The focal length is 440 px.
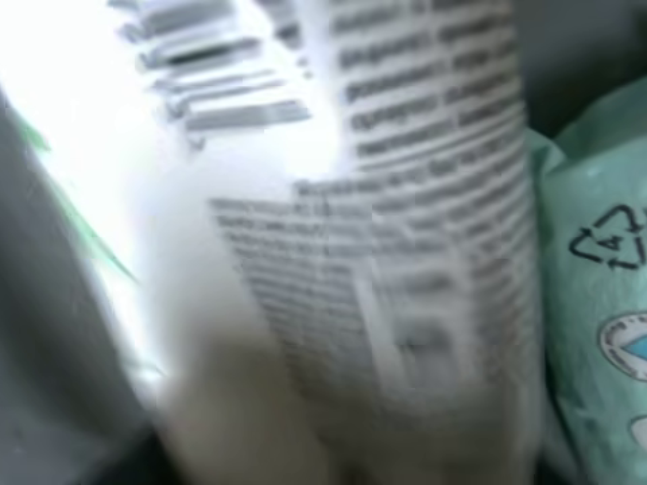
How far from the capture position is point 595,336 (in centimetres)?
8.7

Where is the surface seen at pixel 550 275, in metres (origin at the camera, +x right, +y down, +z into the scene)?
(0.046, 0.007, 0.088)

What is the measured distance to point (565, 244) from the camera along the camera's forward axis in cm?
8.5

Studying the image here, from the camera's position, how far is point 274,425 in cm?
7.5

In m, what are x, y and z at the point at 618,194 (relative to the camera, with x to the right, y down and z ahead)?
(0.054, -0.009, 0.079)

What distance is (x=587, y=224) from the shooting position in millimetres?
82

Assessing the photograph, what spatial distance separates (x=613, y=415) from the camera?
91 mm

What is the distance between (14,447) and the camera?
0.379 ft

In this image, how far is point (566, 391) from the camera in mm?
95

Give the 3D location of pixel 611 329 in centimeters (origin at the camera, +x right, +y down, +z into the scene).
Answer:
(5.7, 1.7, 8.5)

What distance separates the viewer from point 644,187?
7.7 centimetres

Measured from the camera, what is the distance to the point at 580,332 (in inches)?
3.48
